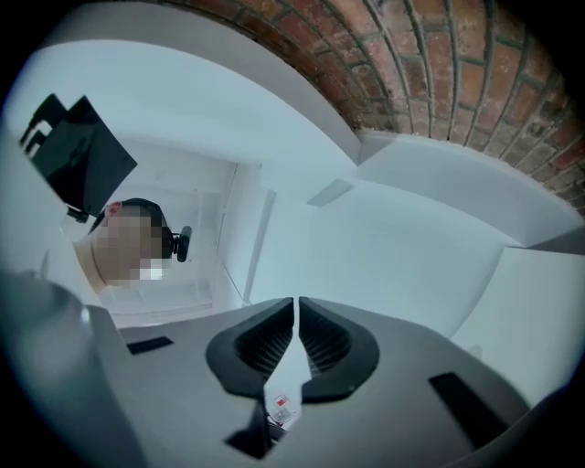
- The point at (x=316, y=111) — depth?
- Approximately 11.4in
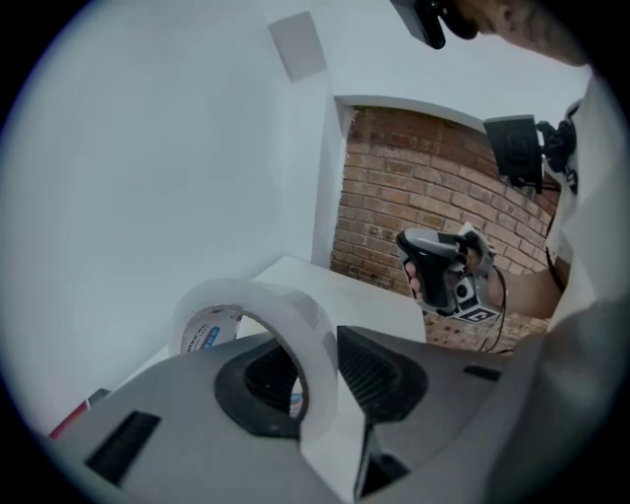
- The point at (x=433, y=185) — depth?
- Approximately 19.2in
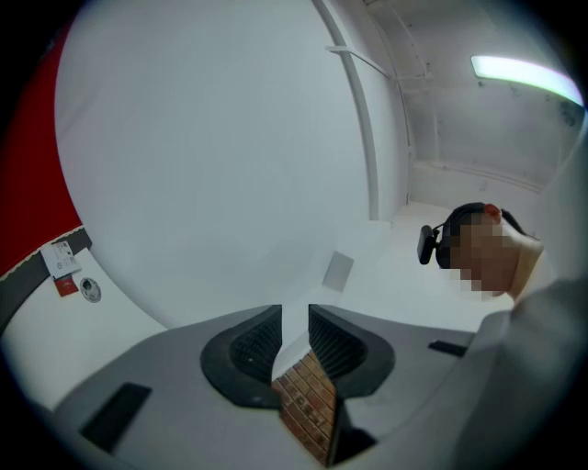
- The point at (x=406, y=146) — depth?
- Approximately 42.9in
